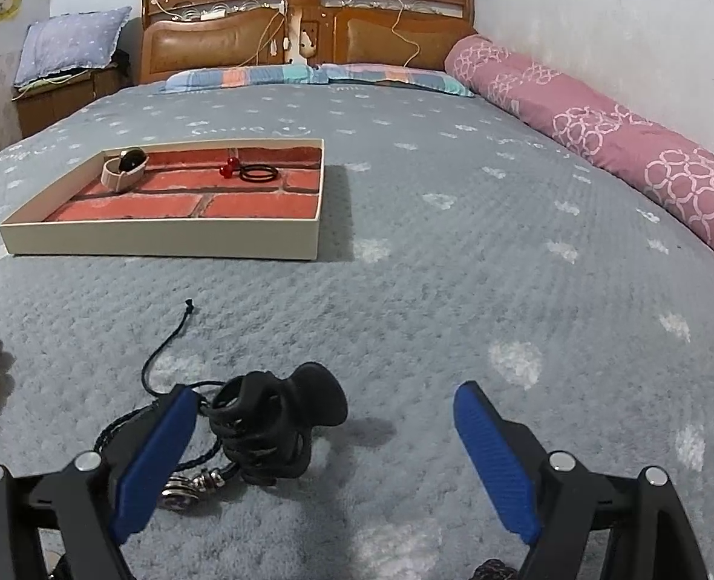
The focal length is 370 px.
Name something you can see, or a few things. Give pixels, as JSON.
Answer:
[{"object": "dark braided cord", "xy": [144, 373]}]

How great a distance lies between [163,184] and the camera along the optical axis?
15.46 inches

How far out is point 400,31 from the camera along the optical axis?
151.4cm

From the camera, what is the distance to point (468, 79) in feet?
4.422

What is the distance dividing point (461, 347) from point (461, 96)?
4.601 ft

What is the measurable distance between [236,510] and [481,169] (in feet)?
1.682

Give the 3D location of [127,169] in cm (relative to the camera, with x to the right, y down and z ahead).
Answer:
(-29.2, -15.7, 39.7)

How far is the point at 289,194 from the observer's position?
0.379 meters

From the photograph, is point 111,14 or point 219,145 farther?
point 111,14

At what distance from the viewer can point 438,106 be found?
1.008m

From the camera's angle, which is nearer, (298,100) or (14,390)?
(14,390)

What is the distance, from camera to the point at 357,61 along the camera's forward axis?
1.569 metres

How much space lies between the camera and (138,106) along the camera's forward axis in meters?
0.947

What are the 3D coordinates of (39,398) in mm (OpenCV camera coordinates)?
(-181, 65, 150)

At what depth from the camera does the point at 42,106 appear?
1.242 m

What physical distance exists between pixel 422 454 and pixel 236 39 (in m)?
1.921

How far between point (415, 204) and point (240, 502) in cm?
32.3

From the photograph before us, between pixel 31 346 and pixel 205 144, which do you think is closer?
pixel 31 346
